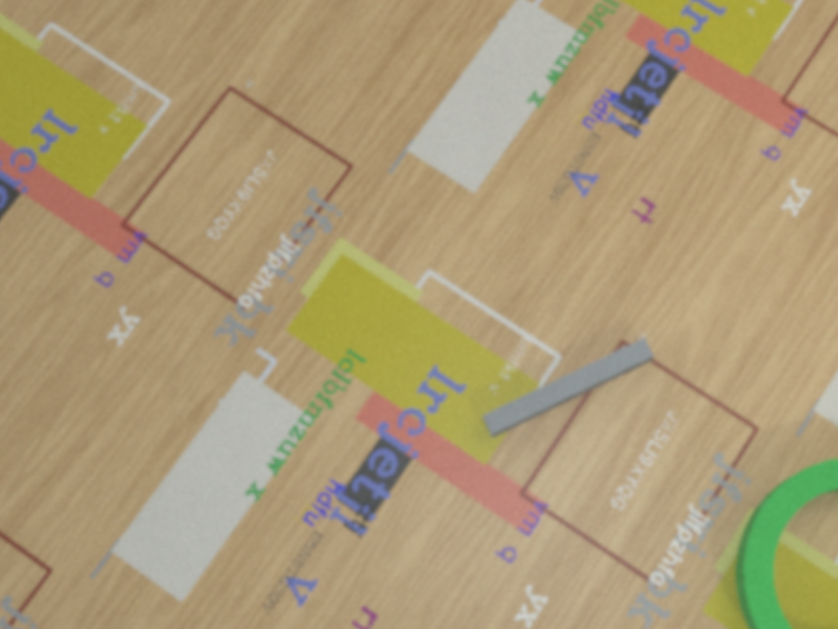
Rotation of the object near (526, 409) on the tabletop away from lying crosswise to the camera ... 25 degrees
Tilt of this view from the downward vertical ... 14 degrees
